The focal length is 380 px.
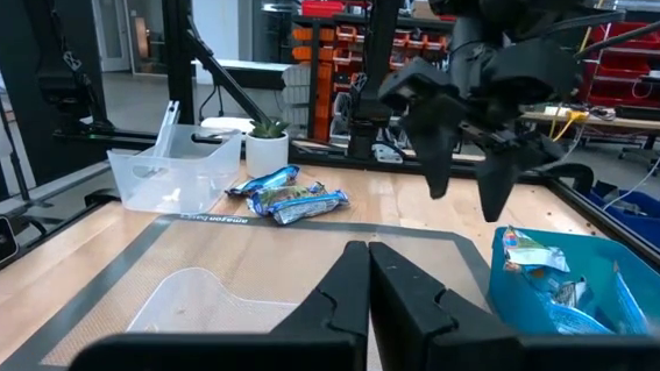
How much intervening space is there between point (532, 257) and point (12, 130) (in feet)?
9.55

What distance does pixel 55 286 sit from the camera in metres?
0.37

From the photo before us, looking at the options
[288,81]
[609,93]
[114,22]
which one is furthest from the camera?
[114,22]

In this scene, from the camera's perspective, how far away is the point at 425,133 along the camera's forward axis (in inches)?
13.08

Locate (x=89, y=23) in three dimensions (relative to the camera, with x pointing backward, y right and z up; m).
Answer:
(-2.644, -1.691, 1.136)

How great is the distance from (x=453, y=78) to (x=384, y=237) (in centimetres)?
23.8

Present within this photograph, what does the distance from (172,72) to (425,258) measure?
58.9 centimetres

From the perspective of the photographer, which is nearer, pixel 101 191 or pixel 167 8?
pixel 101 191

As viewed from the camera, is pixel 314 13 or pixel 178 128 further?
pixel 314 13

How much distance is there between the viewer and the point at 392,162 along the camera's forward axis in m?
0.77

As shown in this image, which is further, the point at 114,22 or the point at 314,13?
the point at 114,22

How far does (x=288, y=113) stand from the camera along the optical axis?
115.66 inches

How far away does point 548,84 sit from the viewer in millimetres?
287

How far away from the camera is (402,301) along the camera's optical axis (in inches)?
2.69

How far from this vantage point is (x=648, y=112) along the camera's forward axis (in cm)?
241.6

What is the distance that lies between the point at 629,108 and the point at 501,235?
272.8 centimetres

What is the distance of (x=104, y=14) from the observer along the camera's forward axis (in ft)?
13.30

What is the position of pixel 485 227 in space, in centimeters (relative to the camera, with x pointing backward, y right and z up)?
(-56.3, 23.5, -6.3)

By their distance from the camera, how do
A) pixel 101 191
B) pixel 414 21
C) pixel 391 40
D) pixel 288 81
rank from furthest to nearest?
pixel 288 81 > pixel 414 21 > pixel 391 40 > pixel 101 191

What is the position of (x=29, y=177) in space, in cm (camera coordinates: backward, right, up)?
(-240.5, -192.8, 5.2)

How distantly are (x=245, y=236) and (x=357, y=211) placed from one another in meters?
0.18

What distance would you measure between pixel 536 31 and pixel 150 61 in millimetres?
4764

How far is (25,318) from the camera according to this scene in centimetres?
32.9
